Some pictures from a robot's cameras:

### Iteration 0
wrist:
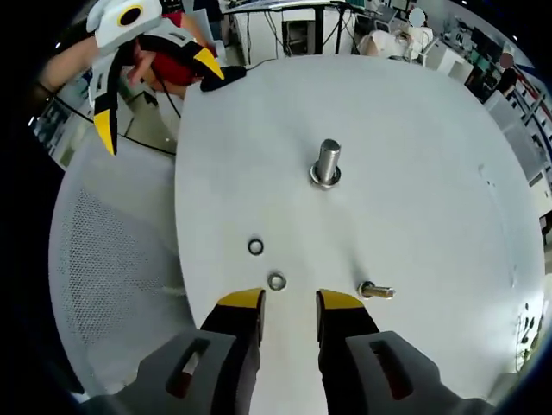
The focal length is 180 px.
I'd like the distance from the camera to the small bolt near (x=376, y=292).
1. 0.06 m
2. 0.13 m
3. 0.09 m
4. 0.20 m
2. 0.13 m
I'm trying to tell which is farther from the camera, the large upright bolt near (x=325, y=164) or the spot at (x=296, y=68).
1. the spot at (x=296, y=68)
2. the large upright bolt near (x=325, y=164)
1. the spot at (x=296, y=68)
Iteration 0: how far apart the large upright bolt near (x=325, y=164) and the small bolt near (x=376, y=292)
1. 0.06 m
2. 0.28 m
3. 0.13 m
3. 0.13 m
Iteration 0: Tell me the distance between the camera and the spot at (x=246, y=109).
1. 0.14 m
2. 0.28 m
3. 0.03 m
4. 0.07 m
2. 0.28 m

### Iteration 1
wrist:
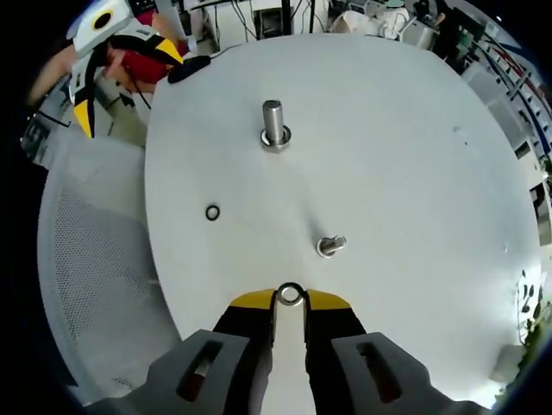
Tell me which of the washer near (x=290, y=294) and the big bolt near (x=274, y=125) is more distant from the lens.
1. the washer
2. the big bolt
2. the big bolt

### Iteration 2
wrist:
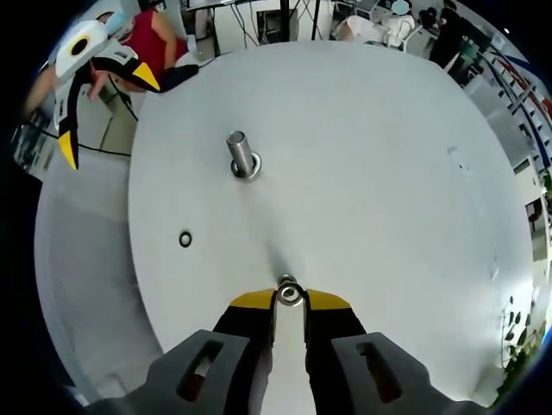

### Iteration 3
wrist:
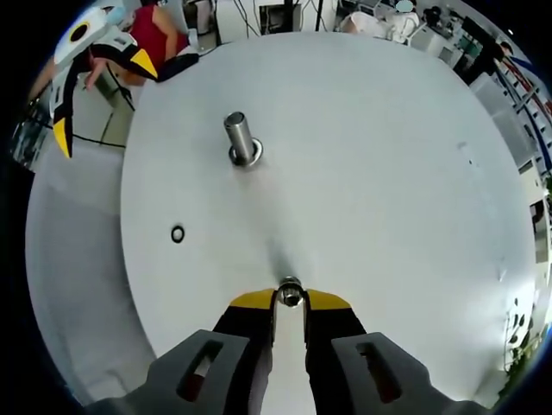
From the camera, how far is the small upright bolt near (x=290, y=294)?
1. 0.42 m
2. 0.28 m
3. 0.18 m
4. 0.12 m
4. 0.12 m
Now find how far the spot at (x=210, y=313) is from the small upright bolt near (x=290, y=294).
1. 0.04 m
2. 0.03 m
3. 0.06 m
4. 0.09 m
4. 0.09 m
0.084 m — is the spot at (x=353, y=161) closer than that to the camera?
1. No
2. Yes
1. No
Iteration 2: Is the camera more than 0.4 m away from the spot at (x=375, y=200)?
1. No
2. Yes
1. No
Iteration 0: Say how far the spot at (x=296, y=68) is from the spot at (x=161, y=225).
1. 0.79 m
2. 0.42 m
2. 0.42 m
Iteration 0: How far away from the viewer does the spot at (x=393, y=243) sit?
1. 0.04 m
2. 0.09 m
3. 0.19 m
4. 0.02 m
3. 0.19 m
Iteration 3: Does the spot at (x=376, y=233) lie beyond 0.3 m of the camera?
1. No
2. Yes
1. No
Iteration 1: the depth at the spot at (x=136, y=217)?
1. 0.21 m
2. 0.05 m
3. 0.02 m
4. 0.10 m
1. 0.21 m
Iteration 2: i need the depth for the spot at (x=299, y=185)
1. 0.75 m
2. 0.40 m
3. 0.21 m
3. 0.21 m
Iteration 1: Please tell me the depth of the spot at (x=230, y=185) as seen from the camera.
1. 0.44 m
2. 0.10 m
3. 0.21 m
3. 0.21 m
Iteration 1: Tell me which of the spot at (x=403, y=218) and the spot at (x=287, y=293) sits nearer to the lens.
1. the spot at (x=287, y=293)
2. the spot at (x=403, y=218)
1. the spot at (x=287, y=293)
